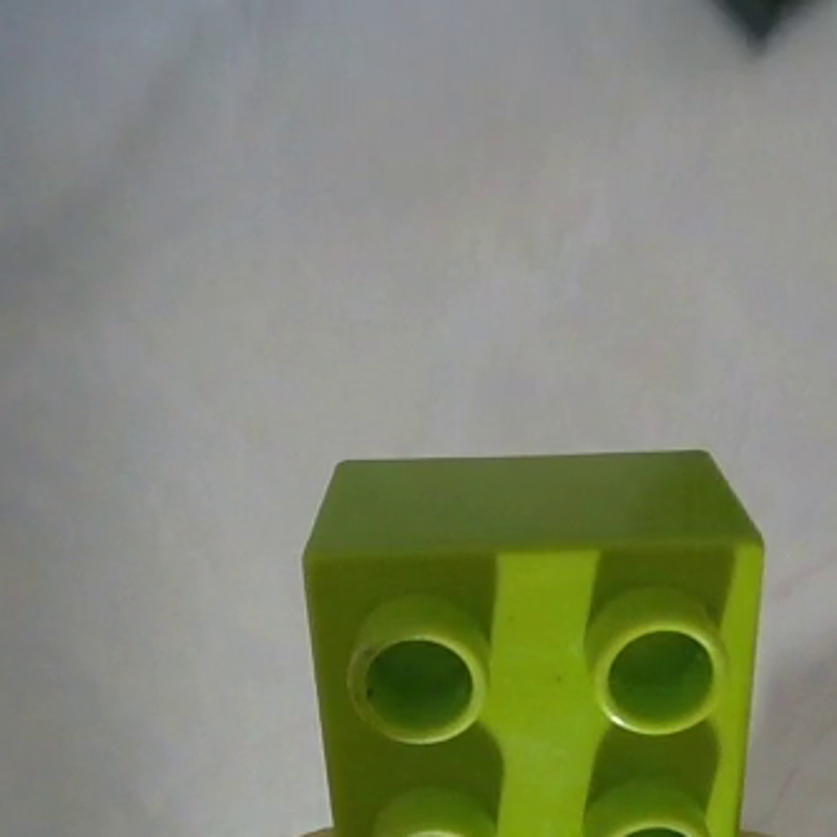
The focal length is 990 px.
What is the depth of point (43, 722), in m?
0.196
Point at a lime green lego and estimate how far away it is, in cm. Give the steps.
Position in the image: (536, 622)
Opposite edges: (330, 787), (740, 787)
Size in pixels = 740 − 330 = 410 px
Actual size ≈ 3.2 cm
Depth = focal length × actual size ÷ size in pixels = 990 × 3.2 ÷ 410 = 7.7 cm
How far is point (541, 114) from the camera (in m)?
0.187
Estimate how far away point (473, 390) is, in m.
0.191
